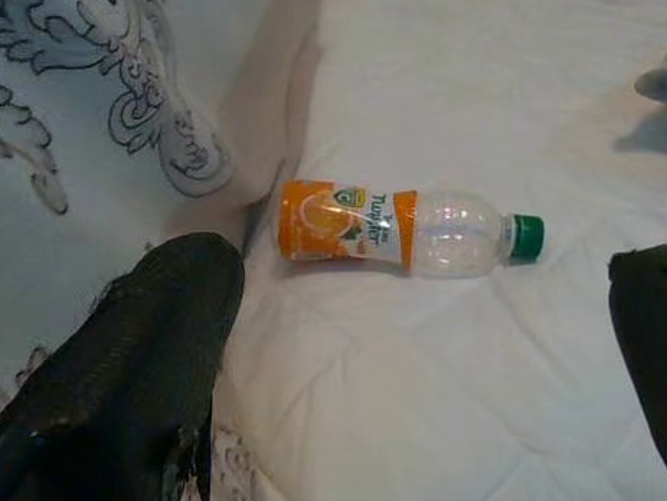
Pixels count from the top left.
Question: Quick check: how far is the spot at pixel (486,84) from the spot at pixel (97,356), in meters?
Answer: ~0.601 meters

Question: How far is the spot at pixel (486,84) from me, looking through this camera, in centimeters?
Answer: Roughly 60.6 centimeters.

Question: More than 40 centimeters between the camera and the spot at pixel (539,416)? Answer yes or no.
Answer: No

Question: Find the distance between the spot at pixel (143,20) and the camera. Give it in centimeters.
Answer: Estimated at 34.6 centimeters.

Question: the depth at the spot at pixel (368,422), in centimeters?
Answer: 32.8 centimeters.

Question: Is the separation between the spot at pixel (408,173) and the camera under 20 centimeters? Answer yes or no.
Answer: No

